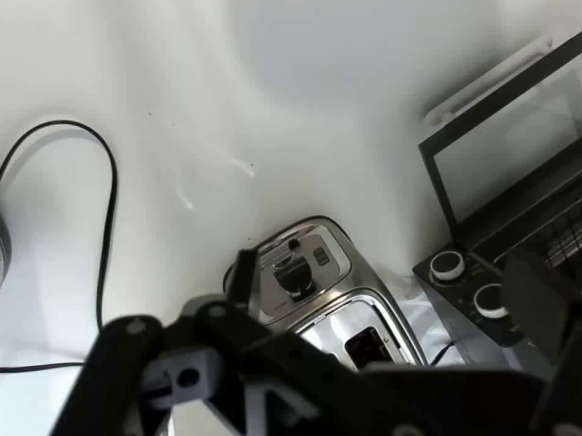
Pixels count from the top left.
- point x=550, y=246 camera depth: 665 mm
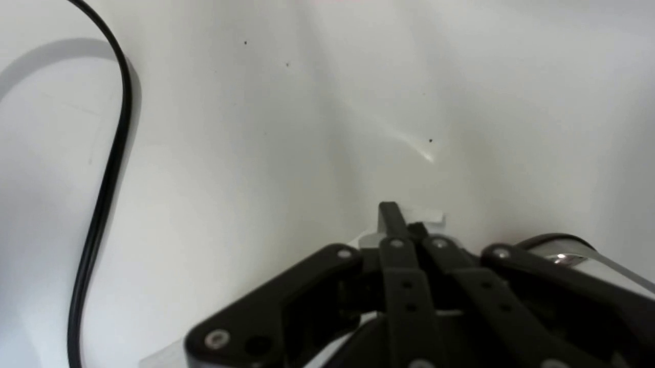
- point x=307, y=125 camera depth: 235 mm
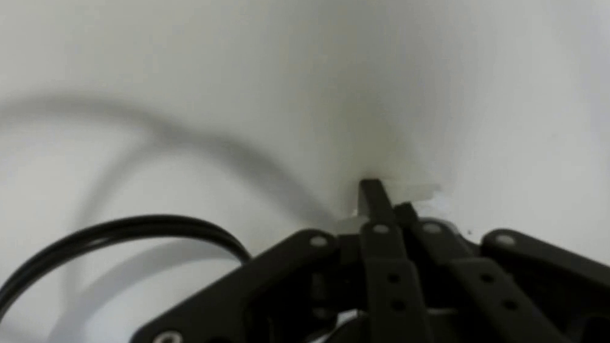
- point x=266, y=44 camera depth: 142 mm
